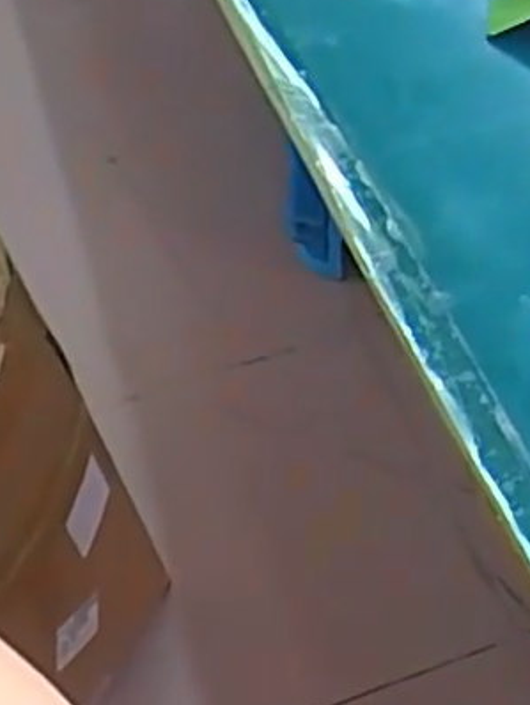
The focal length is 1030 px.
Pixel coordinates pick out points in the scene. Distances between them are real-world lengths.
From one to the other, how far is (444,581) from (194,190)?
803mm

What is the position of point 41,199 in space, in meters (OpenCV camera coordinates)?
(-0.429, -0.293, 2.090)

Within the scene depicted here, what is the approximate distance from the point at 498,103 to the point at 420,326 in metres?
0.161

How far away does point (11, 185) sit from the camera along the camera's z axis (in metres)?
2.116

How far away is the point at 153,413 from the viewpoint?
4.632ft

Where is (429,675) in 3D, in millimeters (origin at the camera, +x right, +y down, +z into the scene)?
(178, 350, 1077)

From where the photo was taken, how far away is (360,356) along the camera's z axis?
4.367 feet

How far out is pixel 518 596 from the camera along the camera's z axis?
1.114m

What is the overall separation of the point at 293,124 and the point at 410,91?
69 mm

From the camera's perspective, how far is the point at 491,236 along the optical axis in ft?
1.553

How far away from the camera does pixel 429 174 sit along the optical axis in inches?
20.06

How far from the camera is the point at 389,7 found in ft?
2.024

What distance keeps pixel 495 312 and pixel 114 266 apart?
4.749ft

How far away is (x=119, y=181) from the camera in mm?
1783

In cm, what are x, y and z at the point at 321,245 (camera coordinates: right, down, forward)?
(8.1, -14.7, 145.2)

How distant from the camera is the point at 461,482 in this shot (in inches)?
47.07

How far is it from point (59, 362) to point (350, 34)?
1.378ft

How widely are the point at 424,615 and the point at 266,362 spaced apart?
413 mm
